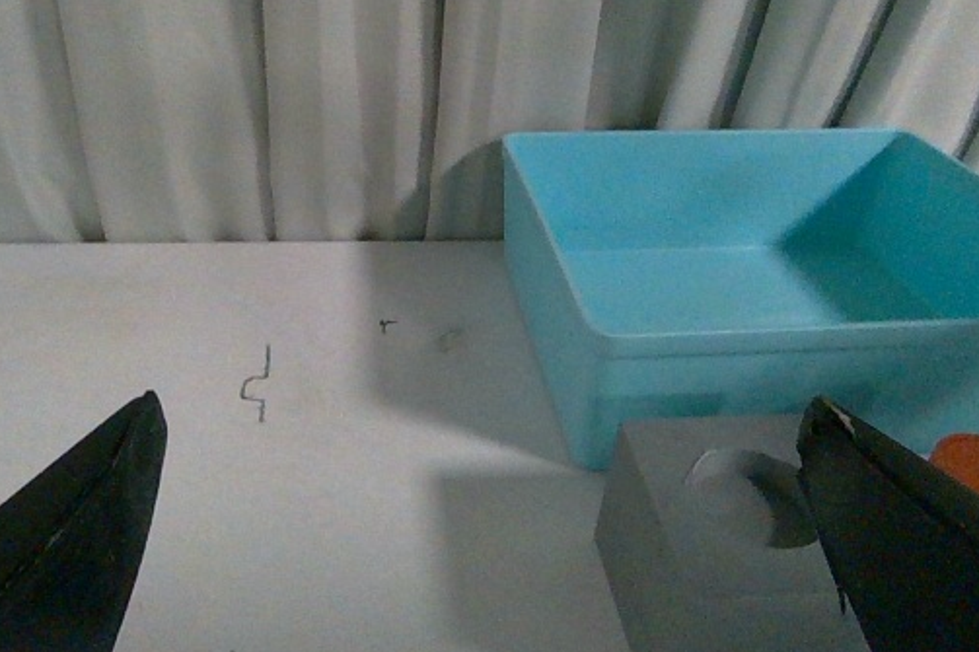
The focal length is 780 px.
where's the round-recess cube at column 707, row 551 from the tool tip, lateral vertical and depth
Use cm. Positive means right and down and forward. (10.7, 17.3, 11.2)
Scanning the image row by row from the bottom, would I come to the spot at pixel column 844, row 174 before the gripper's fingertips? no
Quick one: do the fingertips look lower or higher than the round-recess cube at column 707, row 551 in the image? higher
